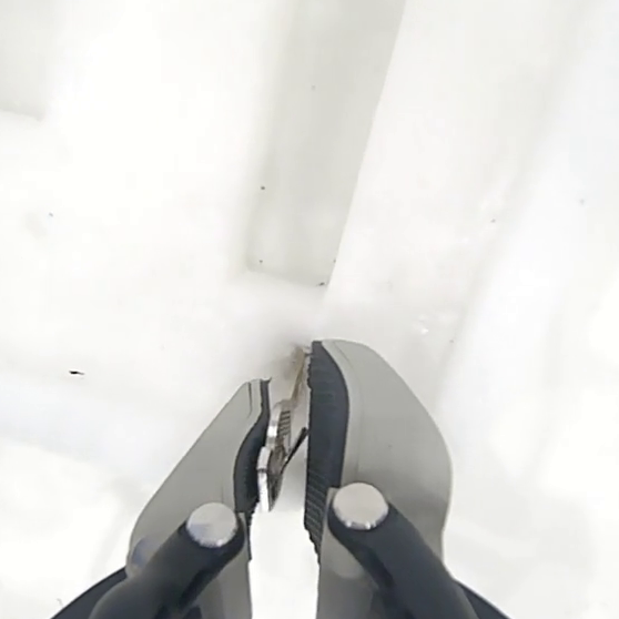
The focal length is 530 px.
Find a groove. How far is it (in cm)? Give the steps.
Pixel: (292, 182)
Edges: (289, 33), (391, 56)
Span in pixels = sqrt((391 - 289)^2 + (56 - 33)^2) = 105 px
Actual span: about 2.3 cm
Distance = focal length * actual span / span in pixels = 530 * 2.3 / 105 = 11.6 cm
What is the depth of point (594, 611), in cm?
18.2
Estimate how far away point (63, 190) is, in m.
0.130
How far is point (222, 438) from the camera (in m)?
0.108
